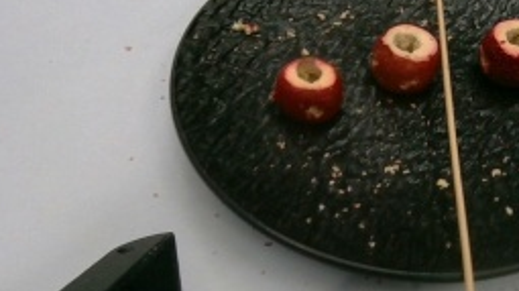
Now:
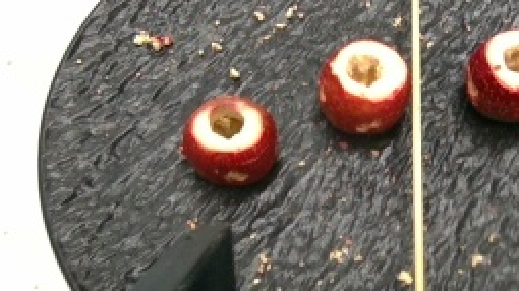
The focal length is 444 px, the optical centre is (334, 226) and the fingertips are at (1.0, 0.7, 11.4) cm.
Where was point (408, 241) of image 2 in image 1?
[441, 162]
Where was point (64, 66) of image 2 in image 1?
[185, 39]
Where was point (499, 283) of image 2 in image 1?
[514, 187]
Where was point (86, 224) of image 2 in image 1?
[206, 137]
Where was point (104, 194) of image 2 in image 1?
[217, 121]
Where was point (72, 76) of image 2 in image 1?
[190, 46]
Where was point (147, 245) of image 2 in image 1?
[249, 155]
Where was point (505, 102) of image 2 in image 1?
[510, 66]
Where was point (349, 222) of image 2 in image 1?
[397, 149]
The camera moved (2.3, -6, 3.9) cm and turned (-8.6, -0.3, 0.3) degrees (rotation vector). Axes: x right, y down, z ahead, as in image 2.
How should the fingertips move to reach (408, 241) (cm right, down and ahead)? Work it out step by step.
In image 1: (441, 162)
Lens distortion: small
With the camera's turn undone = (441, 162) rotated by (8.6, 0.3, -0.3) degrees = (447, 91)
Shift in y = 91 - 241 = -150 px
Pixels from centre = 91 - 226 = -135 px
Depth = (focal length * move down - pixels from centre * move ahead) / shift = (444 * (-6) - (-135) * 3.9) / (-150) = (-2664 - (-526.5)) / (-150) = -2137.5 / (-150) = 14.2 cm
Right of the camera = (x - centre x) * depth / focal length = (408 - 334) * 14.2 / 444 = 2.4 cm
Down from the camera = (y - centre y) * depth / focal length = (241 - 226) * 14.2 / 444 = 0.5 cm
Offset = (right, down, depth) - fingertips = (2.4, 0.5, 14.2) - (1.0, 0.7, 11.4) = (1.4, -0.2, 2.8) cm
Would the fingertips close on that exact spot? no
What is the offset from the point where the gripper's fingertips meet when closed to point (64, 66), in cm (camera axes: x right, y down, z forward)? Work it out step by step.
In image 1: (185, 39)
Lens distortion: small
With the camera's turn undone = (185, 39) rotated by (8.6, 0.3, -0.3) degrees = (175, -44)
Shift in x = 175 - 64 = 111 px
Pixels from centre = 175 - 334 = -159 px
Depth = (focal length * move right - pixels from centre * move ahead) / shift = (444 * 2.3 - (-159) * 3.9) / 111 = (1021.2 - (-620.1)) / 111 = 1641.3 / 111 = 14.8 cm
Right of the camera = (x - centre x) * depth / focal length = (64 - 334) * 14.8 / 444 = -9.0 cm
Down from the camera = (y - centre y) * depth / focal length = (66 - 226) * 14.8 / 444 = -5.3 cm
Offset = (right, down, depth) - fingertips = (-9.0, -5.3, 14.8) - (1.0, 0.7, 11.4) = (-10.0, -6.0, 3.4) cm
Would the fingertips close on that exact spot? no
